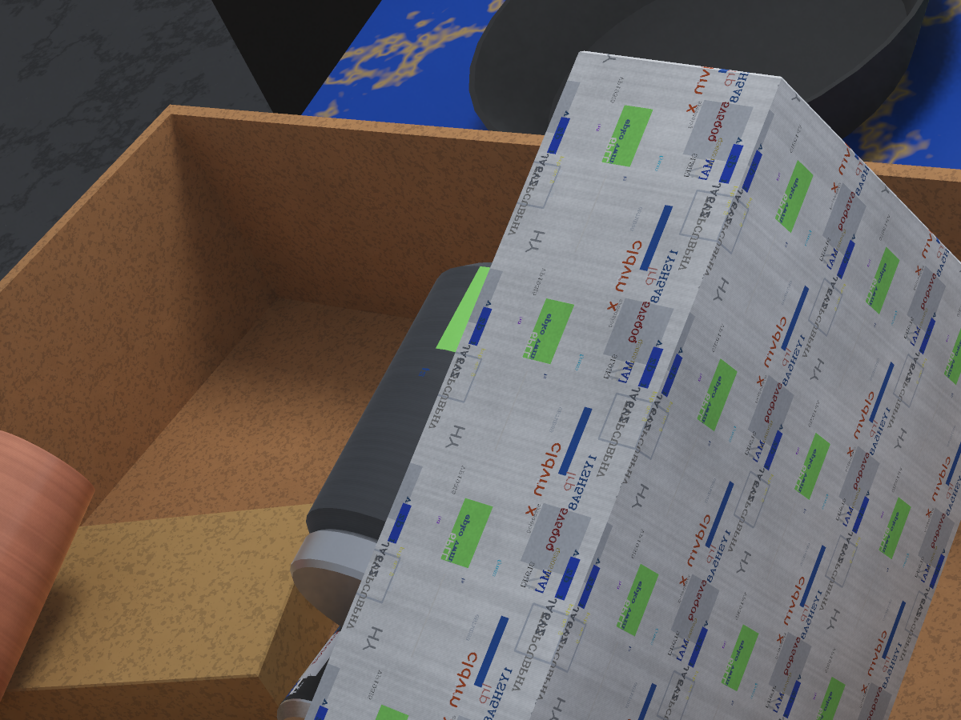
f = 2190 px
depth at the point at 927,29	105.5 cm
depth at the point at 114,266	100.9 cm
depth at the point at 40,222	319.6 cm
depth at the point at 24,442	87.9 cm
depth at the point at 470,252	96.7 cm
depth at the point at 747,4	112.5 cm
range to the point at 949,355	61.7 cm
measured distance the point at 114,266 to the point at 747,4	35.5 cm
